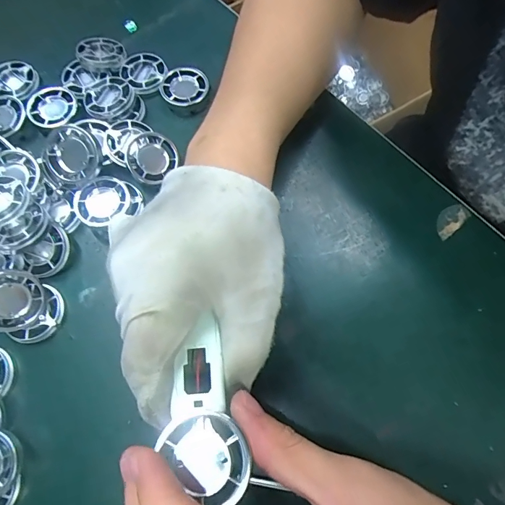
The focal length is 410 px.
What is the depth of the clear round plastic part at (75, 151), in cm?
28.4
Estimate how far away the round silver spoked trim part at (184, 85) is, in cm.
33.2
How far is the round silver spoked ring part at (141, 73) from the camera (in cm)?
34.2
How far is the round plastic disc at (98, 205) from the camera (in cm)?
29.0
